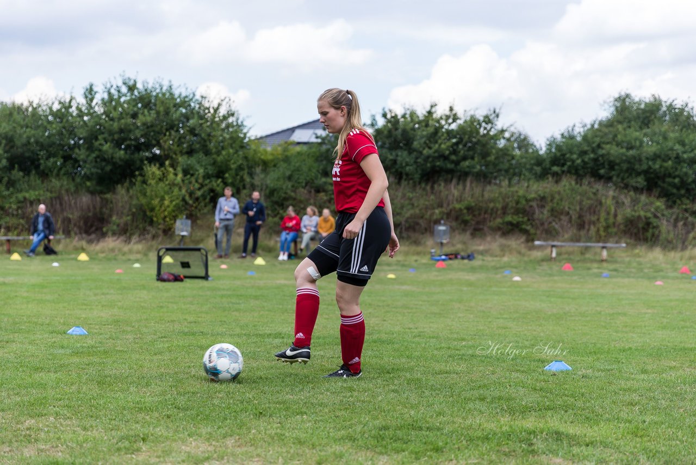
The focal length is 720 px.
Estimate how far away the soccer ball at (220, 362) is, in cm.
478.9
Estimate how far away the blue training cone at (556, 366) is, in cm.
543.0
